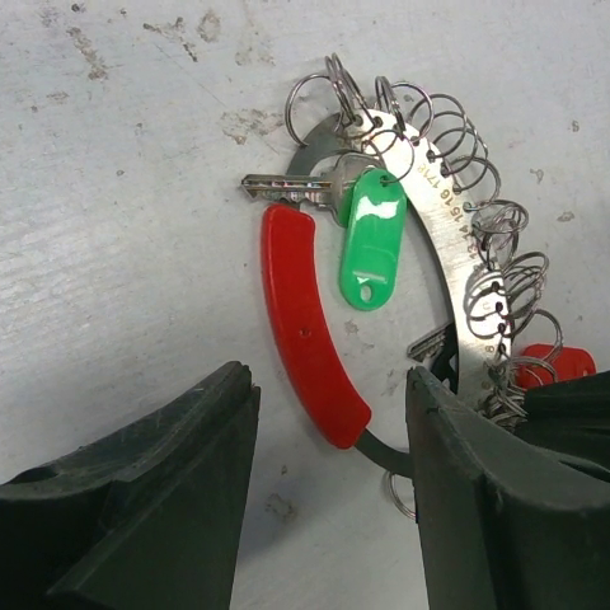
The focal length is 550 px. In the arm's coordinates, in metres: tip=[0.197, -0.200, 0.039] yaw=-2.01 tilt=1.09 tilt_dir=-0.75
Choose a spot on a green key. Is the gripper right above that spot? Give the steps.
Green key: at (370, 250)
Where the gripper would land: (287, 374)
Gap right in the picture: about 0.029 m
Gap up in the picture: about 0.042 m
Picture right, in the arm's axes = (cos(yaw), sin(yaw)) = (cos(-2.01), sin(-2.01)) = (-0.425, -0.905)
Picture up, in the arm's axes = (-sin(yaw), cos(yaw)) = (0.905, -0.425)
Move = gap right * picture right + gap up * picture up = 0.029 * (-0.425, -0.905) + 0.042 * (0.905, -0.425) = (0.026, -0.044) m
Target = tip + move = (0.197, -0.200) + (0.026, -0.044) = (0.223, -0.244) m
Length of the move = sqrt(0.026^2 + (-0.044)^2) = 0.051 m
Lined up (within 0.02 m)? 0.051 >= 0.02, so no
